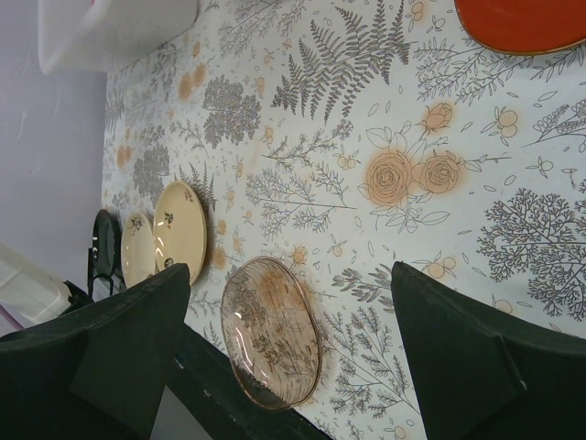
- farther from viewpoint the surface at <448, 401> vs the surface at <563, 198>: The surface at <563, 198>
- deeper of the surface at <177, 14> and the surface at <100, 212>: The surface at <100, 212>
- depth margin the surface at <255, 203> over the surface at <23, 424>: 13 inches
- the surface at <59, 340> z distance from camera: 3 inches
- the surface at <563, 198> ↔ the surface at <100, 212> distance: 31 inches
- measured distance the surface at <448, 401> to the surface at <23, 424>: 4 inches
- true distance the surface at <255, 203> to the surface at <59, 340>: 13 inches
